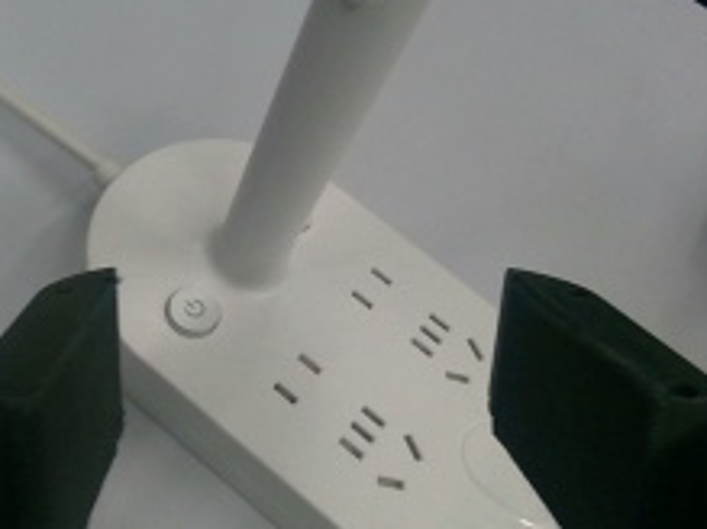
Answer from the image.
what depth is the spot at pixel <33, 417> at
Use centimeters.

Approximately 6.3 cm.

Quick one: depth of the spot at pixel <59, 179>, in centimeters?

About 24.3 cm.

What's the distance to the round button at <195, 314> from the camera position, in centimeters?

I'd estimate 20.0 cm.

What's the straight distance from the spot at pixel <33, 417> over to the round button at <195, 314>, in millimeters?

roughly 139 mm

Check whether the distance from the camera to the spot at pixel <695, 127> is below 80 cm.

yes

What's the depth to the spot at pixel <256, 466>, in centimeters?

The camera is 19.2 cm from the spot at pixel <256, 466>.

